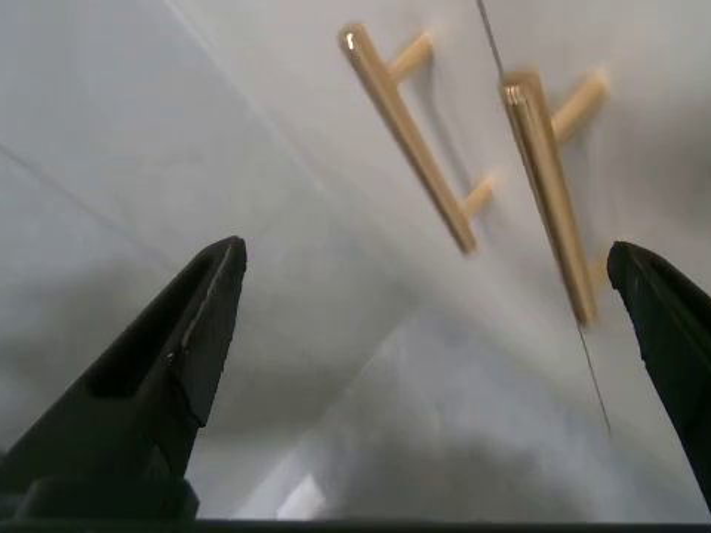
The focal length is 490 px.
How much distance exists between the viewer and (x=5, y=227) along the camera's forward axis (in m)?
0.48

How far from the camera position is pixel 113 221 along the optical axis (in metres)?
0.54

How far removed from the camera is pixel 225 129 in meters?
0.55

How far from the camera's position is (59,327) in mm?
569

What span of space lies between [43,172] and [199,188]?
14.7cm

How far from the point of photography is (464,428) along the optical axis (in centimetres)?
77.1

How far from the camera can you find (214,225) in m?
0.60

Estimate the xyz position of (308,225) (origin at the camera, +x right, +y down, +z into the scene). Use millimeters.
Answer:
(-63, -57, 674)

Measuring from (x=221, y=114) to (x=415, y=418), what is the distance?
22.41 inches

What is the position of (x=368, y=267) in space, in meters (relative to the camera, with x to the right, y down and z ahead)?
(0.022, 0.001, 0.771)

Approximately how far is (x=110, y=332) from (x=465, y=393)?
1.769 feet

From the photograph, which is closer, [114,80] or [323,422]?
[114,80]

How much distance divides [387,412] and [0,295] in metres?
0.58

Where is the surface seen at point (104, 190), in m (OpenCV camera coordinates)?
(-0.258, -0.079, 0.514)

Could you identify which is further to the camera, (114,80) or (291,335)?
(291,335)

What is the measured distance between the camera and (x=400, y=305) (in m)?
0.85

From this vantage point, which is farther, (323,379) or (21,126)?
(323,379)

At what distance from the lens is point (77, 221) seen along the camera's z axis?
0.52 metres

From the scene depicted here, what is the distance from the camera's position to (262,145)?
0.58m

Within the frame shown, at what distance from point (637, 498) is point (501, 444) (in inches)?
7.76

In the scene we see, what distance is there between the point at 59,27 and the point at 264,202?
0.871ft
